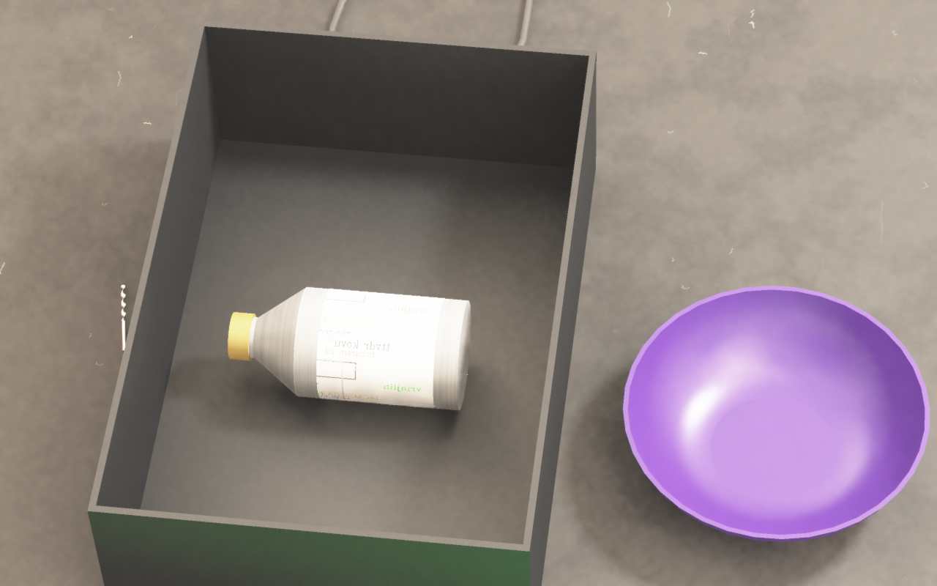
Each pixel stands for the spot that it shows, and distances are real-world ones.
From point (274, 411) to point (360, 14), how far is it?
0.340 metres

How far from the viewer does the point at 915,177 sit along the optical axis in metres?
2.214

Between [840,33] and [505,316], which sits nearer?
[505,316]

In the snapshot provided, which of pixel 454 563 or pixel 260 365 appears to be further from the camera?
pixel 260 365

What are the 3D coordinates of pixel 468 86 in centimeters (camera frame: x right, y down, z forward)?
(0.0, -13.6, 216.8)

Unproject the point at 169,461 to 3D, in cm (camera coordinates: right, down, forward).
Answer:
(-18.9, 10.7, 209.3)

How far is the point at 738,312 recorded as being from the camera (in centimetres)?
210.9

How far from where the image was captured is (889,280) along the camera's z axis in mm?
2165

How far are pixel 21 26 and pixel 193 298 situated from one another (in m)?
0.275

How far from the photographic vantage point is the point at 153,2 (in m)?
2.326

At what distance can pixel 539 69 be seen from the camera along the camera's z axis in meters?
2.146

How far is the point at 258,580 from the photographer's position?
1.973 m

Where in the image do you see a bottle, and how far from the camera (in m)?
(361, 346), 2.063 m

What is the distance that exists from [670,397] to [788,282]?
0.132 meters

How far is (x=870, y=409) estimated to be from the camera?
6.851 ft

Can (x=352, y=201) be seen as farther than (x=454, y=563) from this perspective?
Yes

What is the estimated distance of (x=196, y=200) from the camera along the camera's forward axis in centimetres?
217.7

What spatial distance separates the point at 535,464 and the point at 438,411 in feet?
0.582
